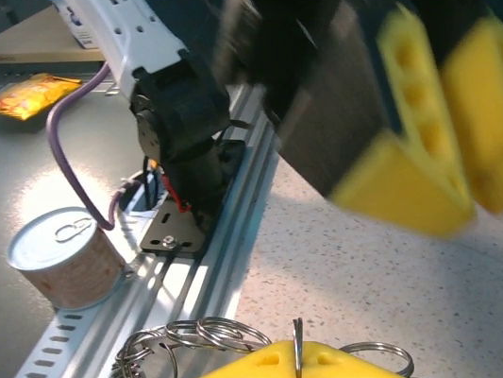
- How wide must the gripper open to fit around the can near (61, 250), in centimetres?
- 9 centimetres
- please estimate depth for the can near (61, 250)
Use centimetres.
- 31 centimetres
